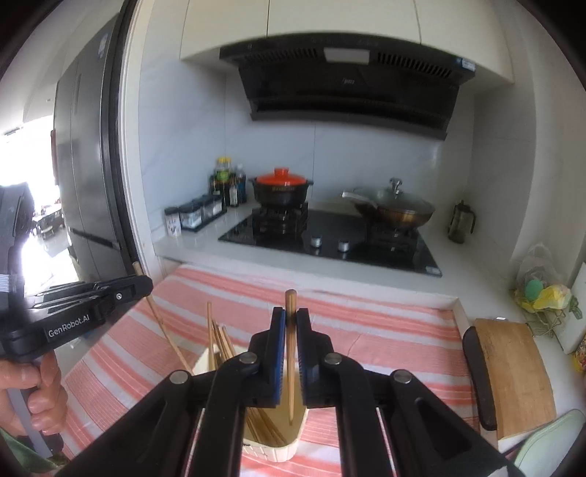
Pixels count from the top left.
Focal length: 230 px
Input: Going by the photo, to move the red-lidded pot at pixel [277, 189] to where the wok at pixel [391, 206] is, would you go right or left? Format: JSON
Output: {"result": "right"}
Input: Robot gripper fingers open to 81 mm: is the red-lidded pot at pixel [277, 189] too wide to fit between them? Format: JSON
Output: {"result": true}
